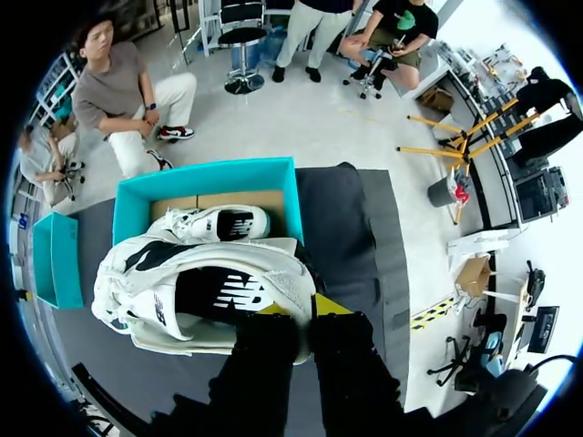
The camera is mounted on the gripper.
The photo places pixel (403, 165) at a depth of 151 cm.
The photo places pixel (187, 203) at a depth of 39 cm.
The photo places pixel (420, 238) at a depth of 140 cm.
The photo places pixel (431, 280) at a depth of 136 cm.
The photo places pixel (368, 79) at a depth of 148 cm.
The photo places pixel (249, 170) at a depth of 33 cm.
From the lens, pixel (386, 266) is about 47 cm away.
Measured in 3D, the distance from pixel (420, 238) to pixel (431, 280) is 40 cm.
